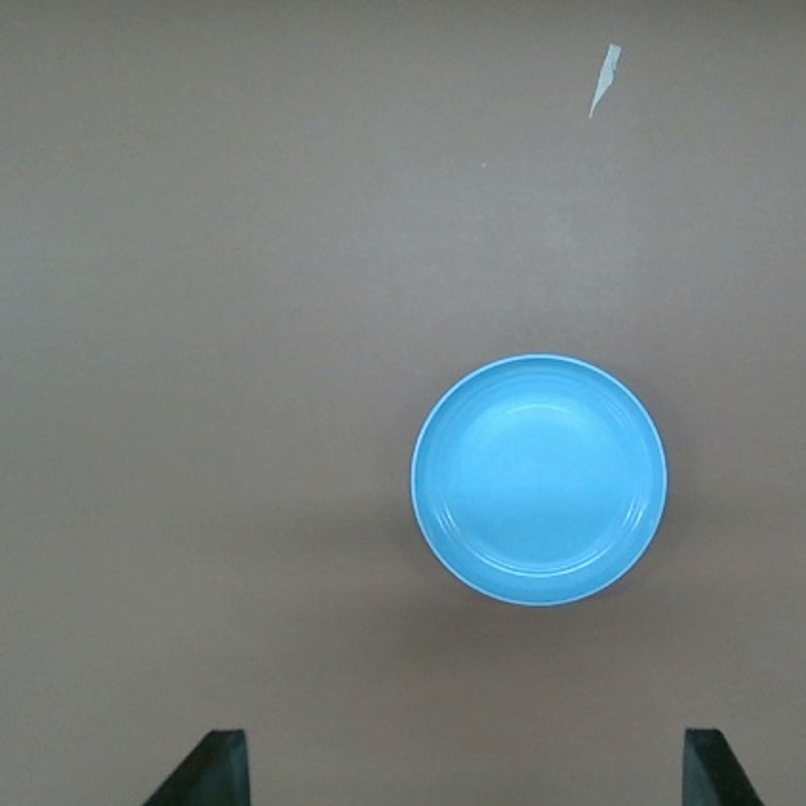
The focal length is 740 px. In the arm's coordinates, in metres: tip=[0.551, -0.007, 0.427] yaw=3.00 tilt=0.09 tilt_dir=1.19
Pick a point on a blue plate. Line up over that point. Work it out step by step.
Blue plate: at (542, 481)
Where the gripper would land: (513, 447)
Error right in the picture ≈ 0.022 m
Error up in the picture ≈ -0.027 m
Picture right, in the arm's axes = (cos(yaw), sin(yaw)) = (cos(3.00), sin(3.00)) = (-0.990, 0.141)
Picture up, in the arm's axes = (-sin(yaw), cos(yaw)) = (-0.141, -0.990)
Move = error right × picture right + error up × picture up = 0.022 × (-0.990, 0.141) + (-0.027) × (-0.141, -0.990) = (-0.018, 0.030) m
Target = tip + move = (0.551, -0.007) + (-0.018, 0.030) = (0.533, 0.023) m
Length of the move = √((-0.018)² + 0.030²) = 0.035 m
Lined up before moving (within 0.02 m)? 0.035 ≥ 0.02, so no
